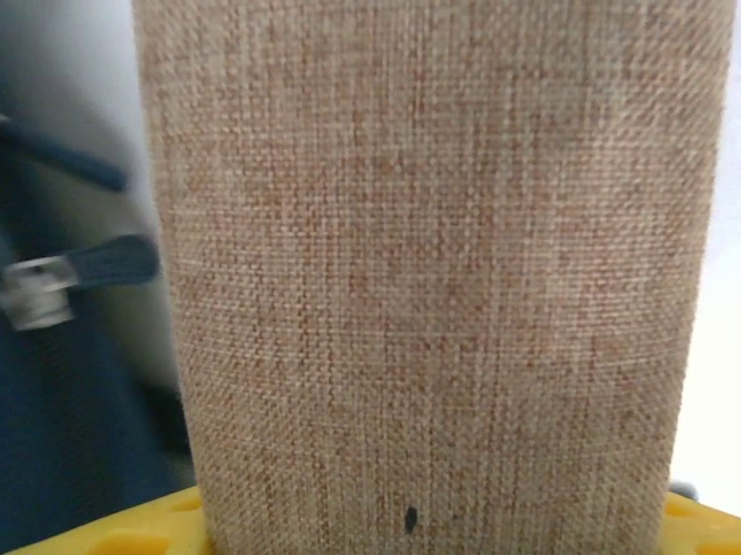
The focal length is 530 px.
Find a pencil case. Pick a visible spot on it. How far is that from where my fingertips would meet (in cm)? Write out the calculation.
Where the fingertips would meet: at (431, 510), depth ≈ 9.4 cm
Pencil case: at (427, 268), depth ≈ 5.7 cm
Ahead = object depth - fingertip depth = 5.7 - 9.4 = -3.7 cm
Right of the fingertips ≈ -0.1 cm
Down from the fingertips ≈ -4.0 cm
Total distance = sqrt(ahead^2 + right^2 + down^2) = sqrt((-3.7)^2 + (-0.1)^2 + (-4.0)^2) = 5.4 cm
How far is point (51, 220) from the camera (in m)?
0.155
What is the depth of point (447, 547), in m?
0.065
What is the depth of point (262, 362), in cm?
6.2
